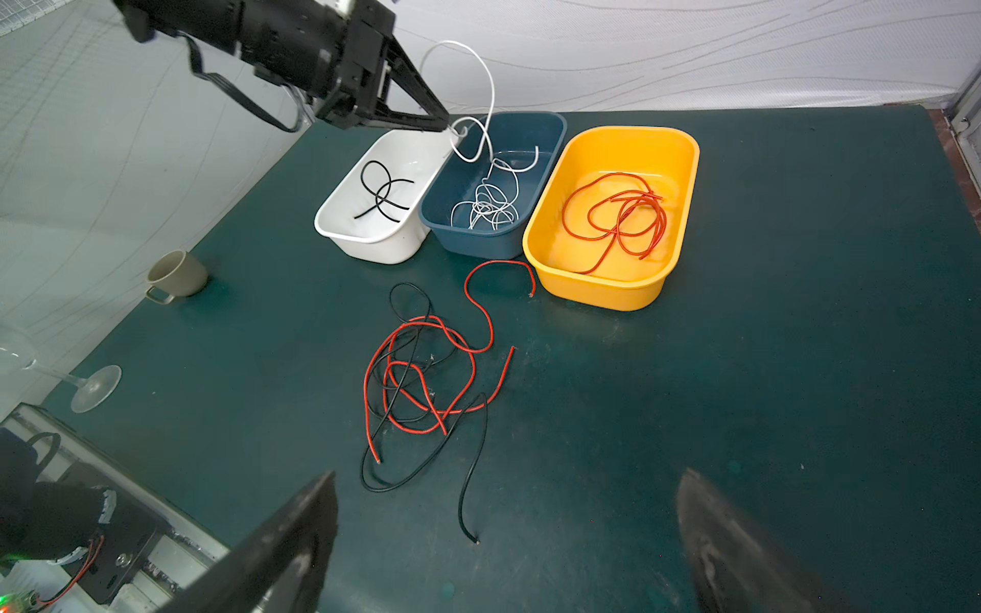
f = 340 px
From the jaws, how far left or right is the yellow tray located at (610, 295)?
1. right 0.111m
2. left 0.111m
=> 1
Depth estimate for the yellow tray located at (610, 295), please.
1. 0.355m
2. 0.203m
3. 0.621m
4. 1.085m
=> 1
State whether the white tray located at (367, 247) appears left or right of the gripper.
1. right
2. left
=> 2
Please estimate how far the white tray located at (367, 247) lies ahead of the gripper tips along its pointing axis.
1. 0.210m
2. 0.112m
3. 0.392m
=> 3
